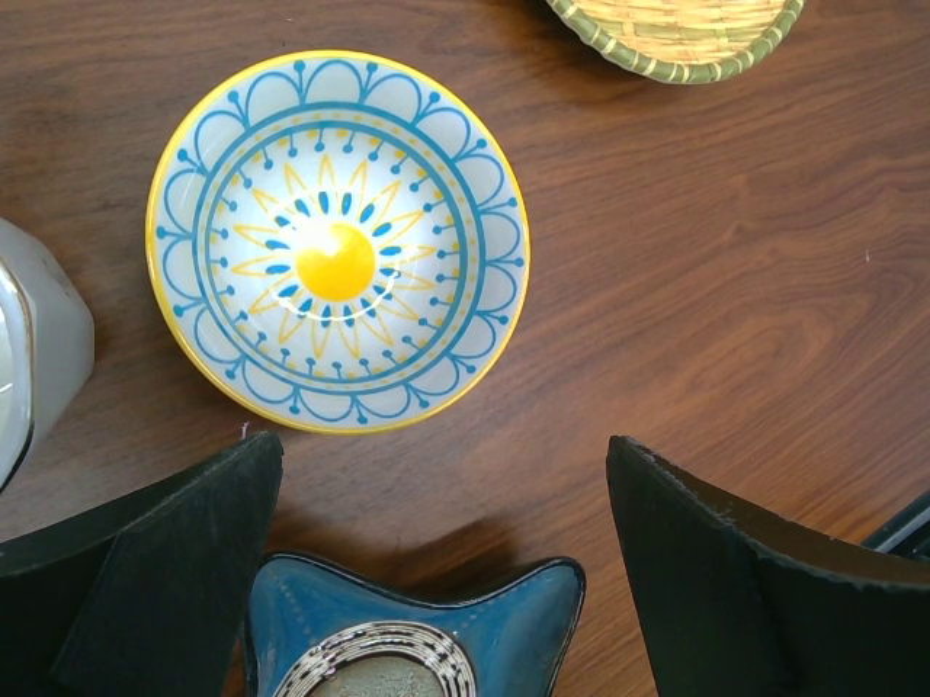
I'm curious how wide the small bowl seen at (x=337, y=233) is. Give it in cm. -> I'd put it at 12.1 centimetres.
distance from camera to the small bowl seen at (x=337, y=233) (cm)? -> Maybe 21.9 centimetres.
